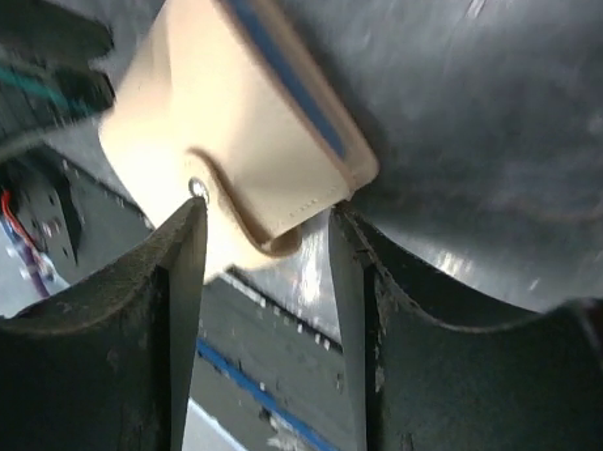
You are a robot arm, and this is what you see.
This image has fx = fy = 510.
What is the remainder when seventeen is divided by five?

The remainder is two.

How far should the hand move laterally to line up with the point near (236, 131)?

Left by 0.008 metres

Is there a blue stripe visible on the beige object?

Yes, there is.

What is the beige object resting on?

A dark, shiny surface

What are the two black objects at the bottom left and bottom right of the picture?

The gripper's fingers

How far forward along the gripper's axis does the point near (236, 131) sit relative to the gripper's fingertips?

About 0.014 metres

